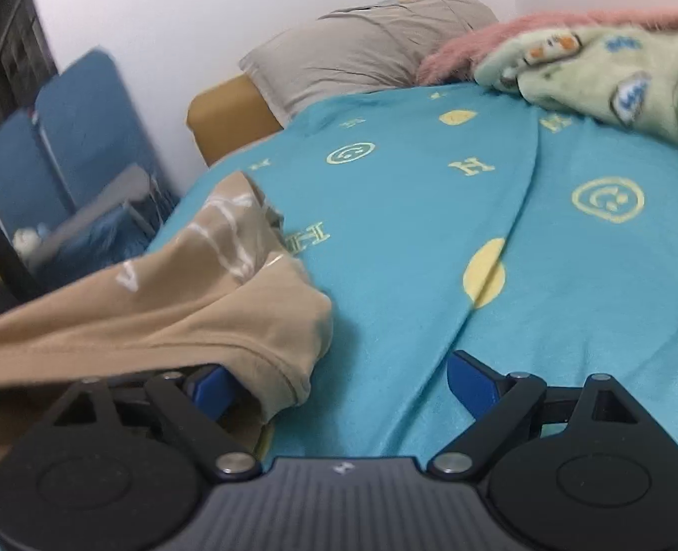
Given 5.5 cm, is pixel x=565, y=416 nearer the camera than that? Nope
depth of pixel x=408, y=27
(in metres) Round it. 0.76 m
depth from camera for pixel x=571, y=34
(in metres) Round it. 0.42 m
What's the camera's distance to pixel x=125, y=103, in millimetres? 966 mm
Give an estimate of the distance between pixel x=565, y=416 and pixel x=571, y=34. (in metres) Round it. 0.63 m
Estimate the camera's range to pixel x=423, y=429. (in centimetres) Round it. 16 cm
